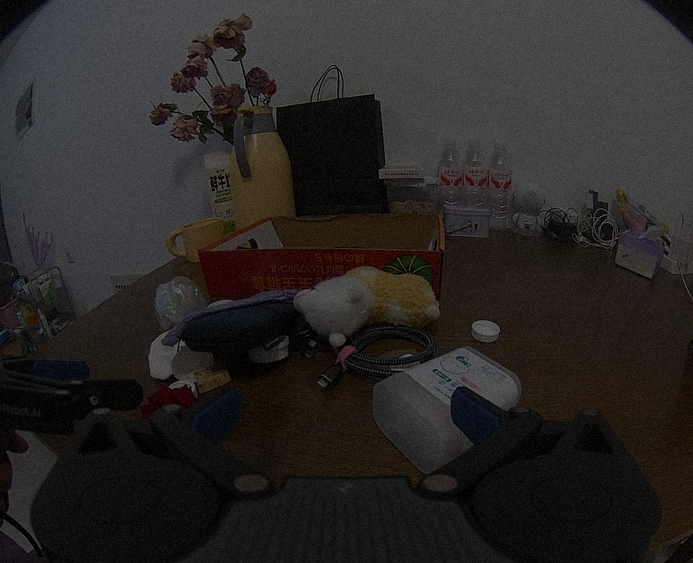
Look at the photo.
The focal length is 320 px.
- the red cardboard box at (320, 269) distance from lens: 37.8 centimeters
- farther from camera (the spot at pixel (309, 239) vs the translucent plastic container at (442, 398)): the spot at pixel (309, 239)
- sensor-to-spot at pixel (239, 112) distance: 54.2 centimeters
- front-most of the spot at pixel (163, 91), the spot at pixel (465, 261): the spot at pixel (465, 261)
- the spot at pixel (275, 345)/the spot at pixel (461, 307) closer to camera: the spot at pixel (275, 345)
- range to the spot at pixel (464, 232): 66.9 centimeters
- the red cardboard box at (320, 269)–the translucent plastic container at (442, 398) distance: 24.1 centimeters
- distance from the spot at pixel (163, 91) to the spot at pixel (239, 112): 57.6 centimeters
